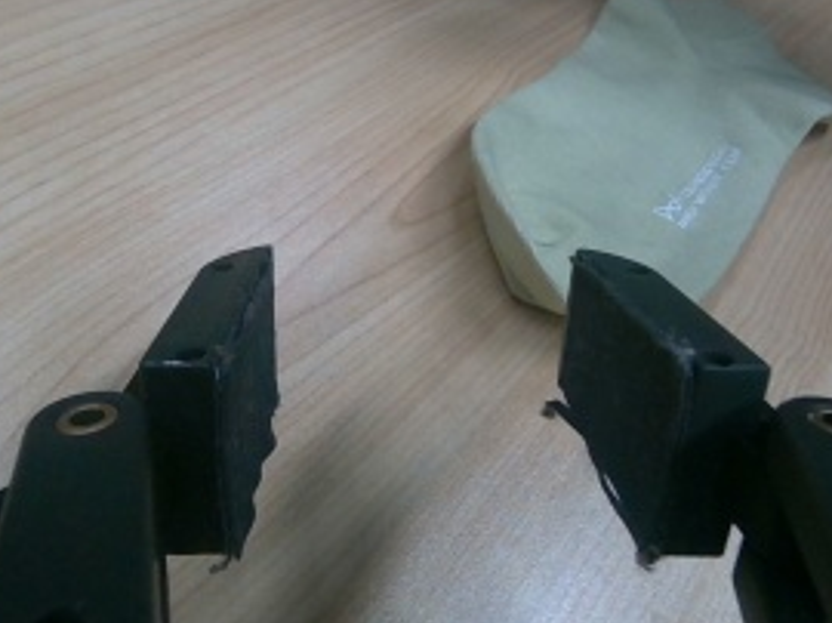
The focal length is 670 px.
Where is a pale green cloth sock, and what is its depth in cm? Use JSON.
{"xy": [636, 149], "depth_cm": 20.4}
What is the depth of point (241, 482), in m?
0.081
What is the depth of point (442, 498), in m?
0.129
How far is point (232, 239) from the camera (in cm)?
15.2
